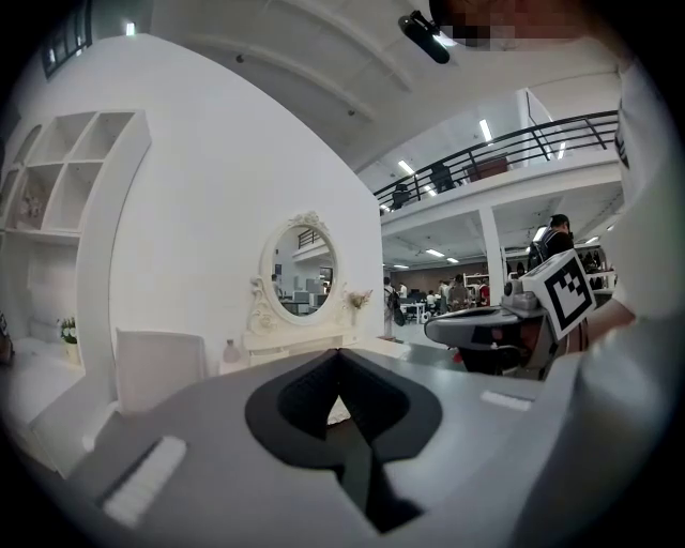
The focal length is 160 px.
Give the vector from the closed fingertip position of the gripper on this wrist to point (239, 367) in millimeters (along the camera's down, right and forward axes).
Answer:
(375, -459, 483)

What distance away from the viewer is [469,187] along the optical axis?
230.4 cm

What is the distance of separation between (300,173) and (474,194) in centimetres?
304.1

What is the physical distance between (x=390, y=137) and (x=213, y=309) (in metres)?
4.748

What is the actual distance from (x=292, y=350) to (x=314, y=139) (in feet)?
5.354

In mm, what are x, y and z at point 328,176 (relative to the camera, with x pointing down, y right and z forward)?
(-796, -101, 1222)

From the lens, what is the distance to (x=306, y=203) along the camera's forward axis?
3.498 ft

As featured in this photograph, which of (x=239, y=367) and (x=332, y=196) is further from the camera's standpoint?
(x=332, y=196)

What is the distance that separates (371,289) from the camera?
1387 millimetres

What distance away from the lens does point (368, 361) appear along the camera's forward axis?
3.45 inches

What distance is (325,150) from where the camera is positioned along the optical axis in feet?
4.064

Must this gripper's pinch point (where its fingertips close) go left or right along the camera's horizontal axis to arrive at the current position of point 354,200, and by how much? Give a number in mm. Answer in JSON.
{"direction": "right", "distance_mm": 124}

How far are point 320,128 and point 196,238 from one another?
177.85 inches

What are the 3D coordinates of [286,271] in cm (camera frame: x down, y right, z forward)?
(-0.5, -32.2, 93.8)

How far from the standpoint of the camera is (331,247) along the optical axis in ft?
3.733

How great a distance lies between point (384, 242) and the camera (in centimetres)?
459.8

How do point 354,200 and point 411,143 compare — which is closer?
point 354,200

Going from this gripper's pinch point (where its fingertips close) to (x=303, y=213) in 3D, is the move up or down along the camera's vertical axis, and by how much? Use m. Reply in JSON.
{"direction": "up", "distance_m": 0.428}

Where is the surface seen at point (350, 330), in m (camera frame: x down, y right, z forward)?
(0.396, 0.070, 1.062)

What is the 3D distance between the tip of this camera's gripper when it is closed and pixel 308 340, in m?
0.798

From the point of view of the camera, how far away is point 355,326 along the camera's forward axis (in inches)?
45.49

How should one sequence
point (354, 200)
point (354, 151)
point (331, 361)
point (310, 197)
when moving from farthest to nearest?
point (354, 151)
point (354, 200)
point (310, 197)
point (331, 361)

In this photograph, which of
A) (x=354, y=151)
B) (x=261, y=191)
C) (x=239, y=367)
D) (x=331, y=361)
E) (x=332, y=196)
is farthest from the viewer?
(x=354, y=151)

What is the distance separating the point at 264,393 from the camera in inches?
2.15

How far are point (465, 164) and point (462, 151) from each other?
14.62 inches

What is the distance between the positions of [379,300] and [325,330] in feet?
2.045
